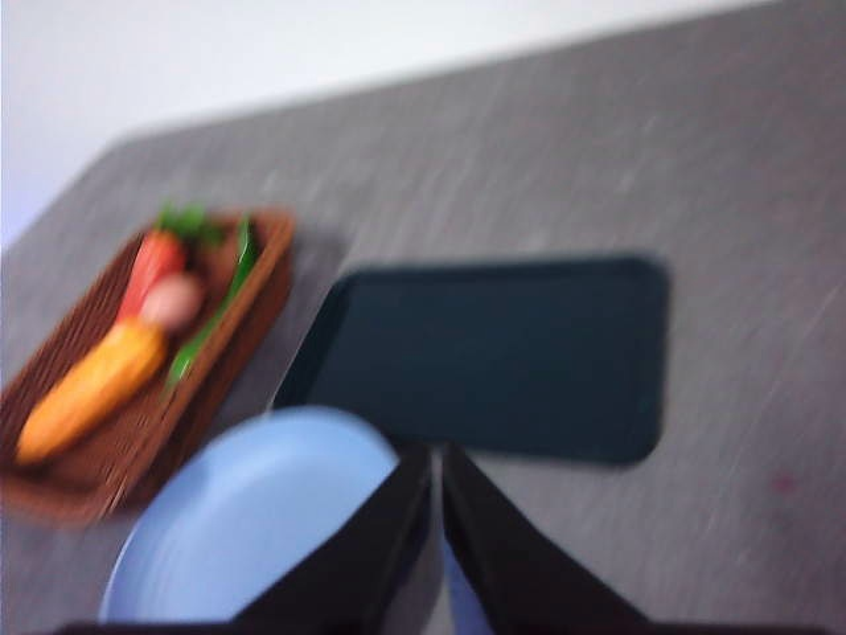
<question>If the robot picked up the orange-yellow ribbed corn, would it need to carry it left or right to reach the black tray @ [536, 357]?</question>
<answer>Right</answer>
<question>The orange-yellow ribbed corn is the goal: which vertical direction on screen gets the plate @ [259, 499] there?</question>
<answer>Up</answer>
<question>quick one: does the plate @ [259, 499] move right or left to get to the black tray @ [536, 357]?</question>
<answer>Right</answer>
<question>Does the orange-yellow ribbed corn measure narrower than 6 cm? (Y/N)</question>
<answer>Y</answer>
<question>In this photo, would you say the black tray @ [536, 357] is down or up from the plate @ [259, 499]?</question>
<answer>Up</answer>
